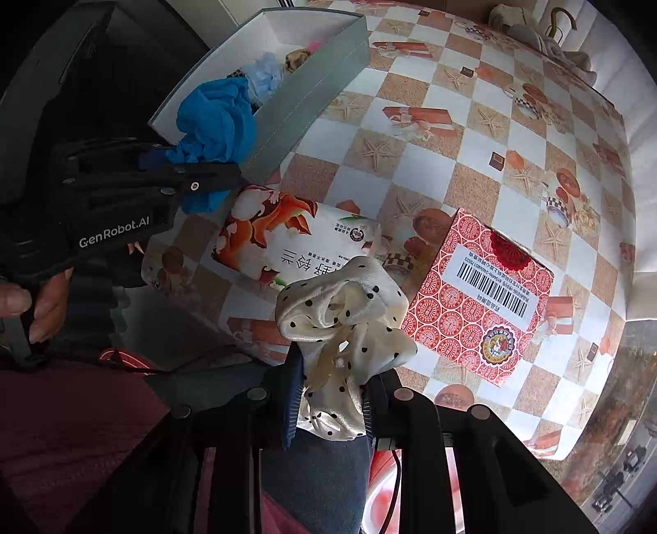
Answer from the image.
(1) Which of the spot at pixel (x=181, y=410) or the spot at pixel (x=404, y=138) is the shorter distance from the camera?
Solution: spot at pixel (x=181, y=410)
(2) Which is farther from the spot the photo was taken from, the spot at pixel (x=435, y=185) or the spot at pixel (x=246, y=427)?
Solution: spot at pixel (x=435, y=185)
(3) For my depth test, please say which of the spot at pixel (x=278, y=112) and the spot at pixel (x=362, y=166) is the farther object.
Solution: spot at pixel (x=362, y=166)
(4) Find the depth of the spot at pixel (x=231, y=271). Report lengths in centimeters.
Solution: 30.8
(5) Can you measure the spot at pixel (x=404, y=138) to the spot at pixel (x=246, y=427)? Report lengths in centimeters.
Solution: 33.0
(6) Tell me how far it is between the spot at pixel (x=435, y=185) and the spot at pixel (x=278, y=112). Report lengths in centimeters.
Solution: 20.0
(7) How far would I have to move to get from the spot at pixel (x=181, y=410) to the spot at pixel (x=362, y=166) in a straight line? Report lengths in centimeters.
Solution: 29.8
